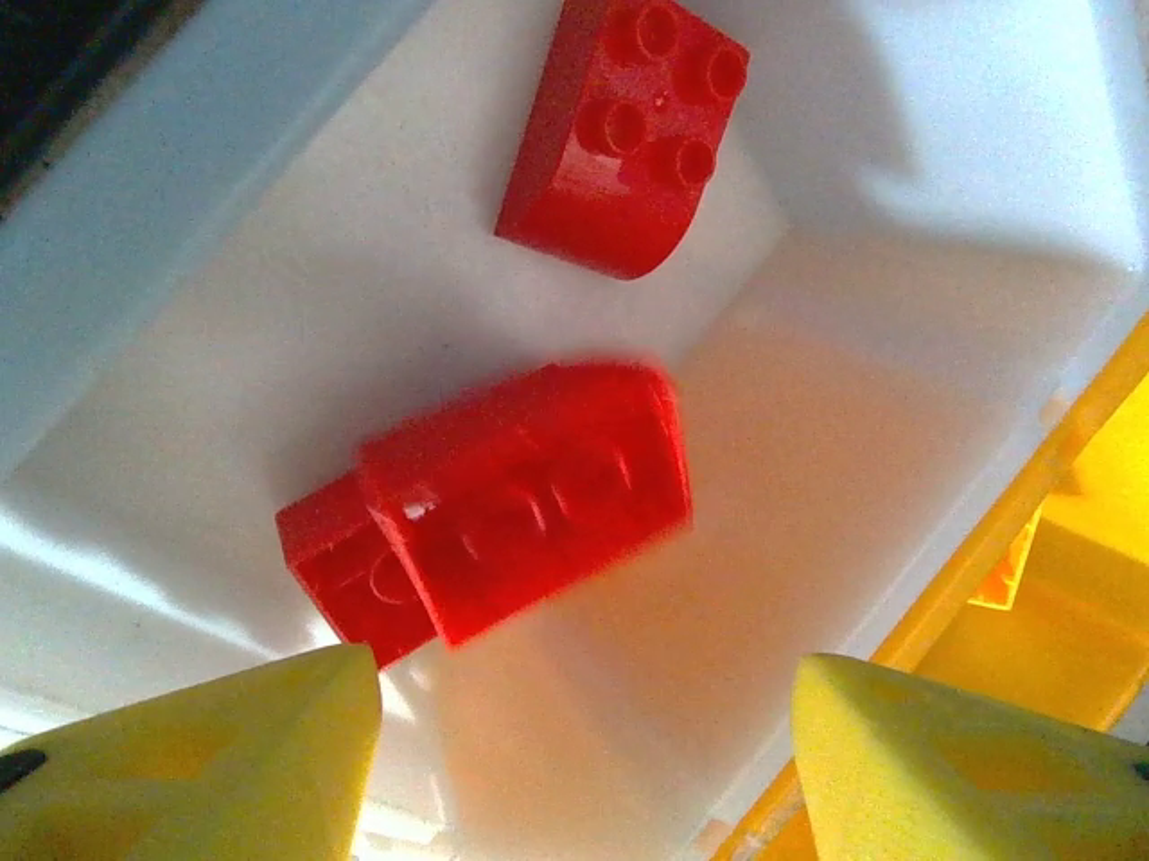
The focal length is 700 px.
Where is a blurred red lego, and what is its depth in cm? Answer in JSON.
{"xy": [521, 494], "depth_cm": 12.4}
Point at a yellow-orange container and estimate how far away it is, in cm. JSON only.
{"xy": [1078, 592], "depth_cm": 19.6}
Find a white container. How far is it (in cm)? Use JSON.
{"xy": [862, 325], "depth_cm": 14.3}
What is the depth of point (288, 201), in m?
0.12
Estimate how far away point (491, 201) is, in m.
0.14
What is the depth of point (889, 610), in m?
0.11
